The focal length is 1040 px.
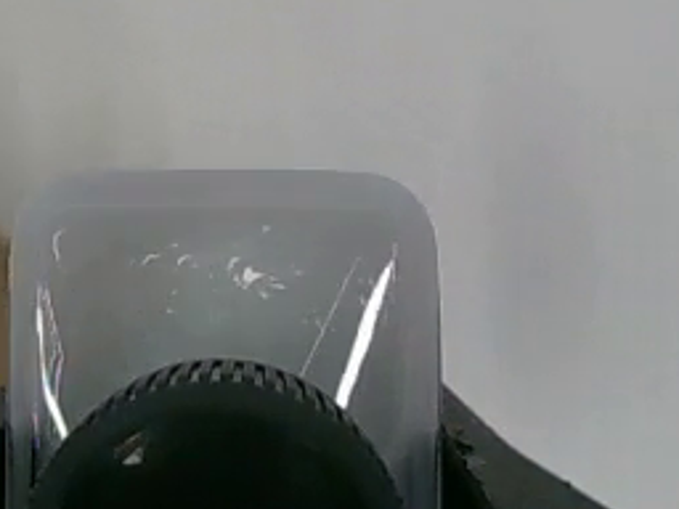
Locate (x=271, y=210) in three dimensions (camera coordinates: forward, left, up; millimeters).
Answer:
(107, 7, 5)

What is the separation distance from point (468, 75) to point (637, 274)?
11.9 centimetres

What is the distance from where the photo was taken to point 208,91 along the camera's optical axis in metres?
0.479

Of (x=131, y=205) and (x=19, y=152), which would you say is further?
(x=19, y=152)

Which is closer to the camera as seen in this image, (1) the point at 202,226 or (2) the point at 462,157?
(1) the point at 202,226

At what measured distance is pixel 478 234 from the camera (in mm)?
478

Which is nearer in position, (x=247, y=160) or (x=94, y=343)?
(x=94, y=343)

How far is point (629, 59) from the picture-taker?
50.0cm

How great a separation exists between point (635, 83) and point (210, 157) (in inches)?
7.95

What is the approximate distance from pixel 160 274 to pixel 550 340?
0.384 m

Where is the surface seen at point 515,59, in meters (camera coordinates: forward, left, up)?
(0.495, -0.082, 0.092)

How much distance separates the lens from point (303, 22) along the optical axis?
19.29 inches

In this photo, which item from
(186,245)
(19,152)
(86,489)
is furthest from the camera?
(19,152)

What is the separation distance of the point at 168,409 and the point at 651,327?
1.374 feet

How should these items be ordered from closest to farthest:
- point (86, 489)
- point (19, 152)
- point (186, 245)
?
point (86, 489) < point (186, 245) < point (19, 152)

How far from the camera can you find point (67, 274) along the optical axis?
0.343ft

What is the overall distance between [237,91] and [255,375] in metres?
0.400

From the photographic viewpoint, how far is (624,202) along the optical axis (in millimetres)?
487

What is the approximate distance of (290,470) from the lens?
87 mm

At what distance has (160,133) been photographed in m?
0.473

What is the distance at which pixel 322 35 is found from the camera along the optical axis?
1.605 ft

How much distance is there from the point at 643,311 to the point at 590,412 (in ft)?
0.170

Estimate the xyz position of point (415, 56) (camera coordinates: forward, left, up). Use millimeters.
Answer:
(491, -35, 93)
